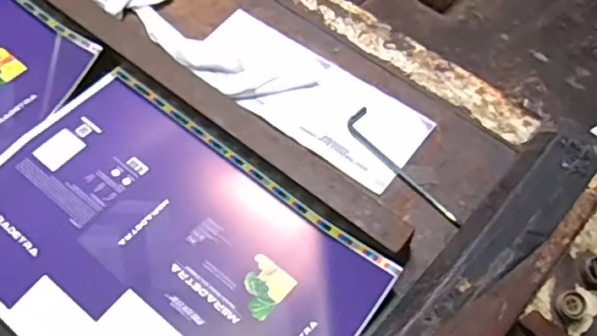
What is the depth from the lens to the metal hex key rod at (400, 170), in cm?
64.6
